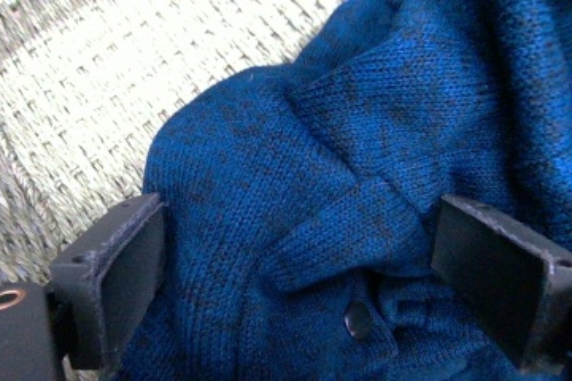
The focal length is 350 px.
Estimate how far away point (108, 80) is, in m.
0.190
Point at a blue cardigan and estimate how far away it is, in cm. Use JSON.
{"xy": [313, 143], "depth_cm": 8.9}
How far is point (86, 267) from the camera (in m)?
0.062
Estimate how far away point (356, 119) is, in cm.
8.9
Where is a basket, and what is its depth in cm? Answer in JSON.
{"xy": [34, 119], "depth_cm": 18.9}
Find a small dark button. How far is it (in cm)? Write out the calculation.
Position in the image: (359, 318)
Endpoints: (359, 302), (359, 338)
Size in the image = 338 - 302 = 36 px
True size ~ 1.0 cm
Depth = focal length * true size / size in the image = 350 * 1.0 / 36 = 9.7 cm
